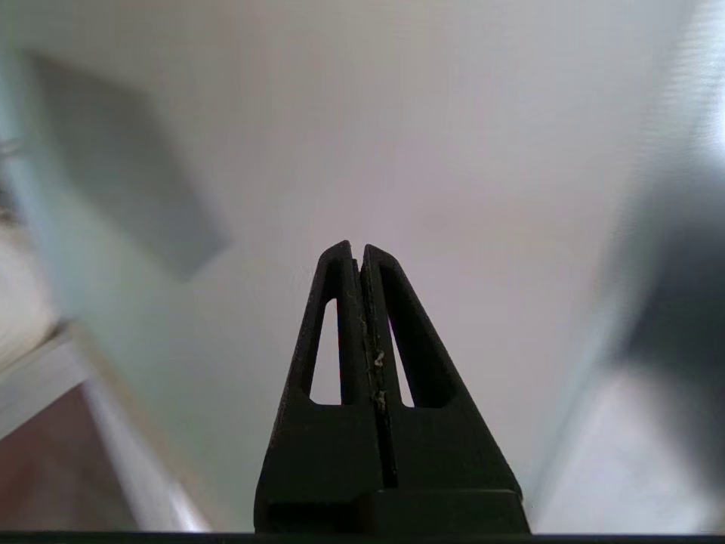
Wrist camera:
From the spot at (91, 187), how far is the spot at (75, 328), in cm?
26.1 centimeters
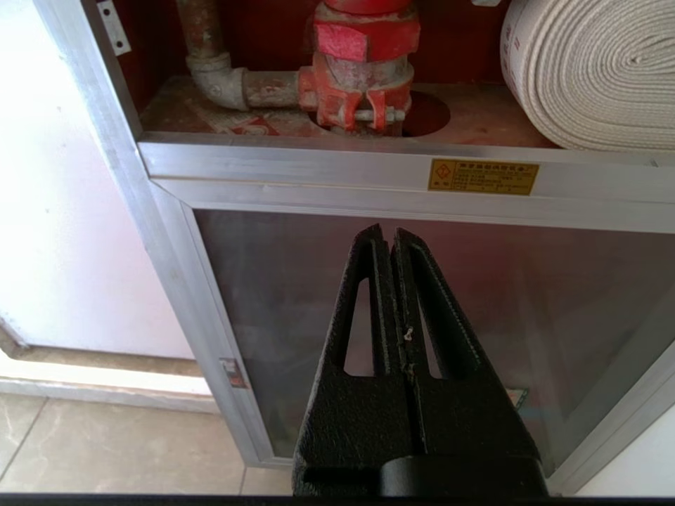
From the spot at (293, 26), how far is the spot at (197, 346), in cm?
44.4 centimeters
